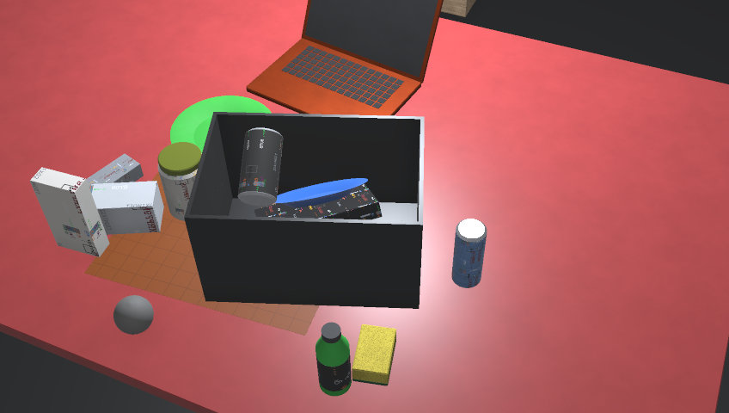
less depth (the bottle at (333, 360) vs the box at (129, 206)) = The bottle.
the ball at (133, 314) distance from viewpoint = 1.41 metres.
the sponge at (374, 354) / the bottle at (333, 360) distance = 0.11 metres.
